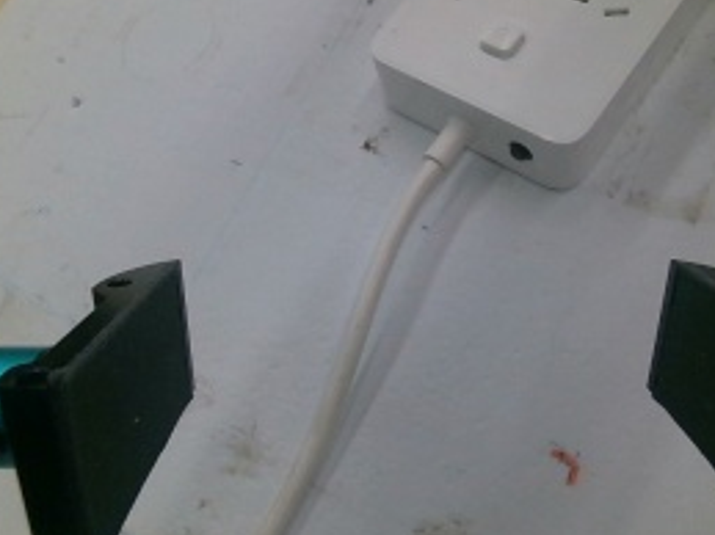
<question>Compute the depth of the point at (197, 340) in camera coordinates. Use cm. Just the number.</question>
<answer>22.9</answer>
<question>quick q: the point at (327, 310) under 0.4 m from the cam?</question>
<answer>yes</answer>
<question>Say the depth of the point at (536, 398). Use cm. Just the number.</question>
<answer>18.9</answer>
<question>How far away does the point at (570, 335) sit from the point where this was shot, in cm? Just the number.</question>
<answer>19.3</answer>
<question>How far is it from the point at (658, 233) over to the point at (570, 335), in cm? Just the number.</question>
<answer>4.6</answer>
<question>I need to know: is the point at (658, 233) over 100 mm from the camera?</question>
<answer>yes</answer>
